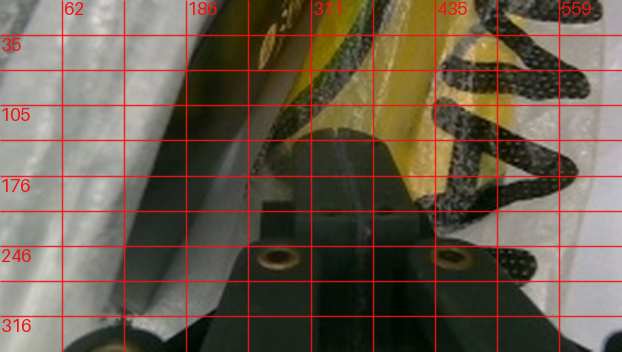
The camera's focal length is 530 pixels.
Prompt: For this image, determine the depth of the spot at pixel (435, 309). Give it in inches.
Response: 2.7

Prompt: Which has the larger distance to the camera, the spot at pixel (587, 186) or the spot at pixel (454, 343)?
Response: spot at pixel (587, 186)

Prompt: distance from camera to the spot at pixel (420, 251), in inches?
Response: 3.0

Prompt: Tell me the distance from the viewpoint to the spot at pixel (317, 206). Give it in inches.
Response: 3.2

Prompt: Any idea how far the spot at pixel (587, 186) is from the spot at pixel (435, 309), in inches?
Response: 3.0

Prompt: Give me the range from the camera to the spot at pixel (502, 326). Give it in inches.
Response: 2.5

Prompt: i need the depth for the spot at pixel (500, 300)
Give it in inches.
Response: 2.7

